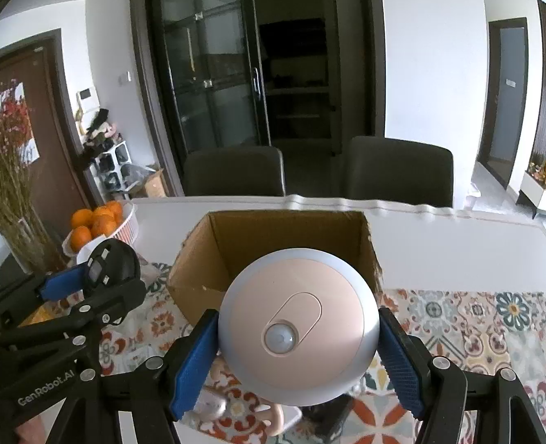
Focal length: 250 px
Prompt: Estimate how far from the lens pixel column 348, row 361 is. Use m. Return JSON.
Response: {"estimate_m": 0.082}

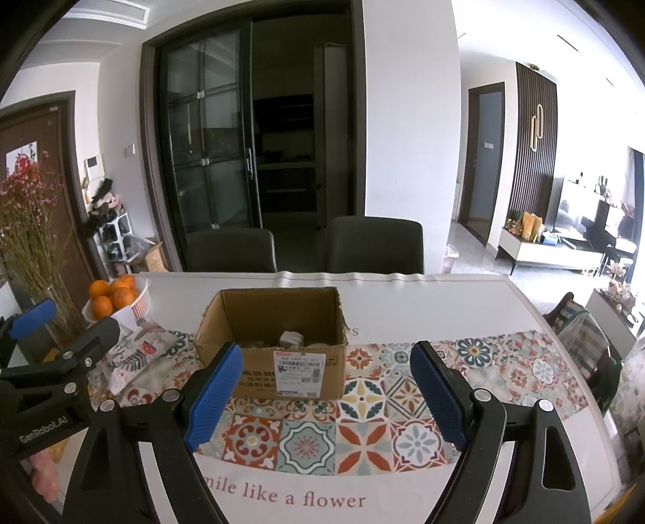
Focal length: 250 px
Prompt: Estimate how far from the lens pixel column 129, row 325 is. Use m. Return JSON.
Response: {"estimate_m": 0.439}

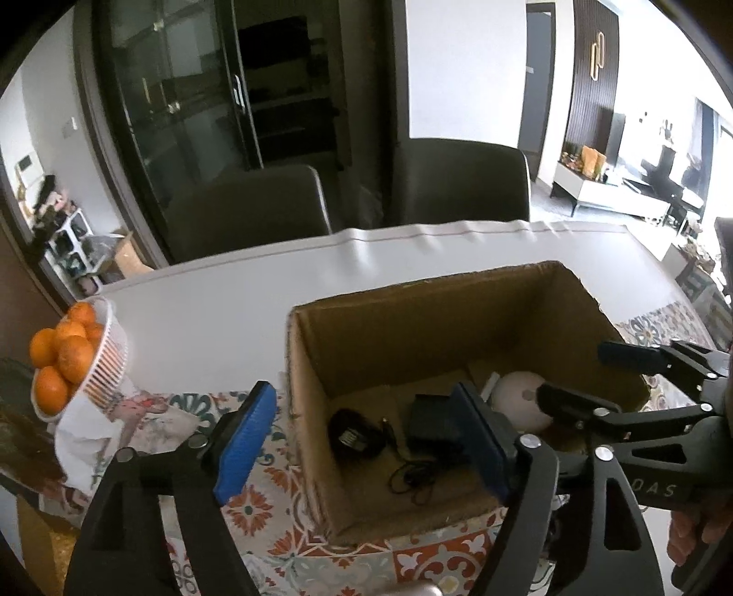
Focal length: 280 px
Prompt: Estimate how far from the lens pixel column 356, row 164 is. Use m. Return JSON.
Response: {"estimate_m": 1.401}

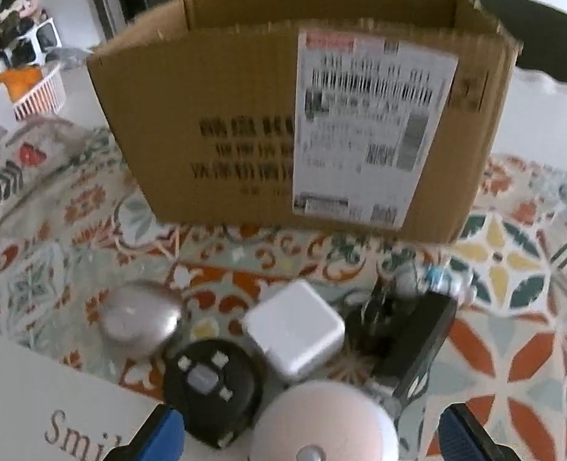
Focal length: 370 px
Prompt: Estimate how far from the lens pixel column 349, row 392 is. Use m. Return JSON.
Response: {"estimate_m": 0.163}

